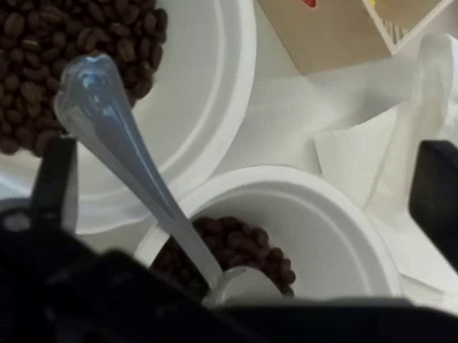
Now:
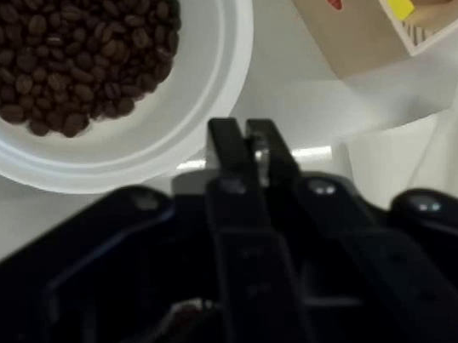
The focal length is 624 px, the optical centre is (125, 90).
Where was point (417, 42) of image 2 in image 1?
[396, 41]
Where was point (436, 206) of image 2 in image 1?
on the gripper
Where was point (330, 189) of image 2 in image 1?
on the gripper
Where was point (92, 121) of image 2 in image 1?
hidden
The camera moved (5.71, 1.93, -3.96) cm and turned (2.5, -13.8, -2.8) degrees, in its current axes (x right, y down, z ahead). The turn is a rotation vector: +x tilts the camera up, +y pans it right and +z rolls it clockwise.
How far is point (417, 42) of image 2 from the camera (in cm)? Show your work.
Same point in image 1: (396, 41)
Lens distortion: small
With the camera's turn undone = (396, 41) rotated by (-2.5, 13.8, 2.8) degrees = (601, 82)
Disparity in x = 601 − 417 = 184 px
Pixels from centre = 601 − 125 = 476 px
Depth = (focal length × move right − pixels from centre × move ahead) / disparity = (624 × 5.71 − 476 × (-3.96)) / 184 = (3563.04 − (-1884.96)) / 184 = 5448 / 184 = 29.6 cm
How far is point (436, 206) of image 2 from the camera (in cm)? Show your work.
Same point in image 1: it moves with the camera, so can't triangulate
Depth ≈ 11.8 cm
